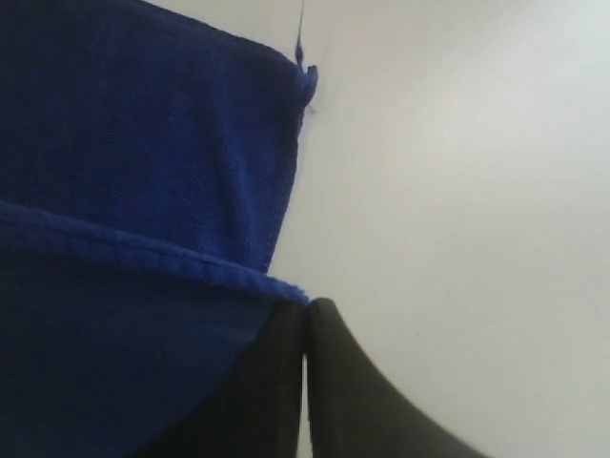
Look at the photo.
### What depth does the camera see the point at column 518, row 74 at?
Approx. 11.7 in.

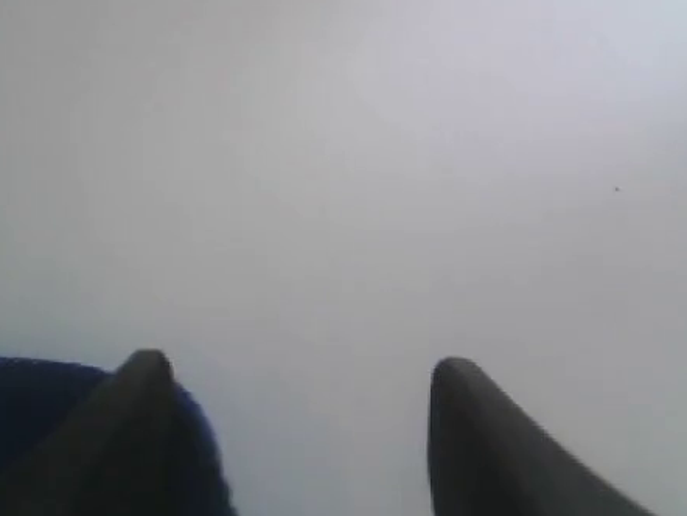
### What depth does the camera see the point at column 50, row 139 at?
Approx. 6.6 in.

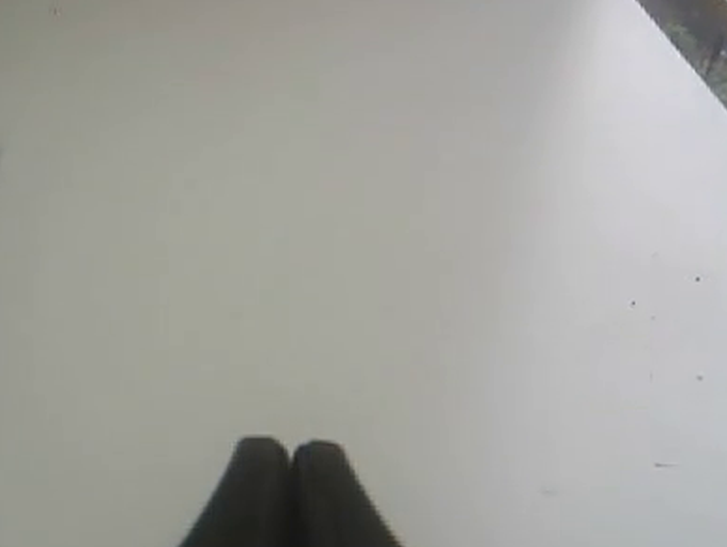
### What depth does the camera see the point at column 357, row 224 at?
Approx. 17.2 in.

